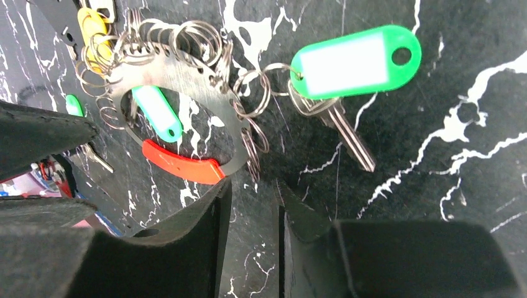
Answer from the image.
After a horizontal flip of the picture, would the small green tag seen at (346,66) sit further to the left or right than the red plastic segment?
left

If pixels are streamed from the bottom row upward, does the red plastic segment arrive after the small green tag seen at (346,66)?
no

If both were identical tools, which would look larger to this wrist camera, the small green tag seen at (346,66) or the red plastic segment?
the small green tag

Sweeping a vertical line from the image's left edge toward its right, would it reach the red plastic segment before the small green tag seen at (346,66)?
yes

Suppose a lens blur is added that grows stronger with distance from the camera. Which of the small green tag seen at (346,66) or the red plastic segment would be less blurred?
the small green tag

